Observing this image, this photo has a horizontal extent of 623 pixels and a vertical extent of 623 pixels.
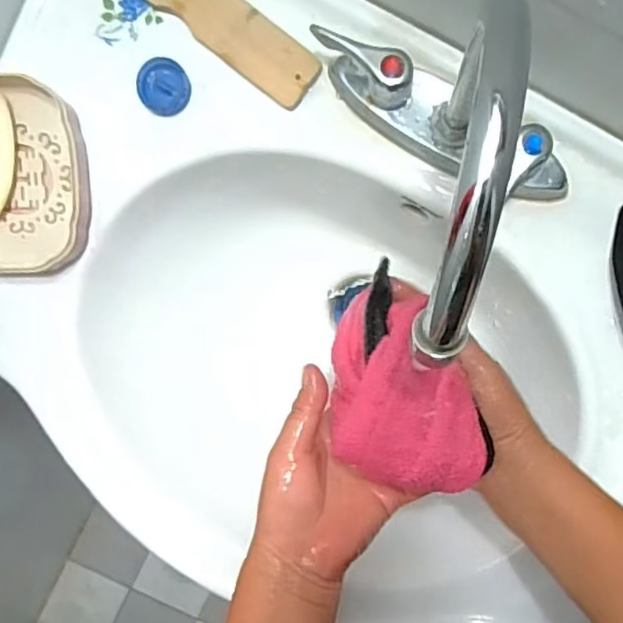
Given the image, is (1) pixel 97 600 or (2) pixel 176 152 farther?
(1) pixel 97 600

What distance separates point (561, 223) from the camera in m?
0.425

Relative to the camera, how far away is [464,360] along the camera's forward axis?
367 mm

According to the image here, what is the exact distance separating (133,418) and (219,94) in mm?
252

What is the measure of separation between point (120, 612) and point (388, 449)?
1141 millimetres

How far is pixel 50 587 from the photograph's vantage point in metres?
1.247

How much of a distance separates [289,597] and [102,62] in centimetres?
38.6

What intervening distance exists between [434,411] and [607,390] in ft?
0.572

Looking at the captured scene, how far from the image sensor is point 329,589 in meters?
0.342

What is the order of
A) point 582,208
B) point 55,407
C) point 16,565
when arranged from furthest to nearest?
point 16,565, point 55,407, point 582,208

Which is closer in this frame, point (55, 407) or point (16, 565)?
point (55, 407)

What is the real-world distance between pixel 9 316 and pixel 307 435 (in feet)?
0.841

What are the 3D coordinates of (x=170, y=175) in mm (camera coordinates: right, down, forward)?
(-102, -98, 470)

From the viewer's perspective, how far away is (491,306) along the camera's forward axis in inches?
19.59

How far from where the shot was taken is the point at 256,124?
0.458 meters

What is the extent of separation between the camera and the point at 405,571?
1.546ft

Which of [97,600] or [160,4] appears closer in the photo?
[160,4]

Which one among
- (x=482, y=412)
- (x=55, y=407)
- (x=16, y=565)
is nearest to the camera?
(x=482, y=412)

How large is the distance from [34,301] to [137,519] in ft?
0.597

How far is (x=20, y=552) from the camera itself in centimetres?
119.5

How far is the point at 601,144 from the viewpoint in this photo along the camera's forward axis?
1.372ft

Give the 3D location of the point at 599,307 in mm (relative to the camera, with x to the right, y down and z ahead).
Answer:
(210, -2, 426)

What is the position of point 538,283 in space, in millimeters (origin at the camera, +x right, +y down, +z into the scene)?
(165, -19, 430)
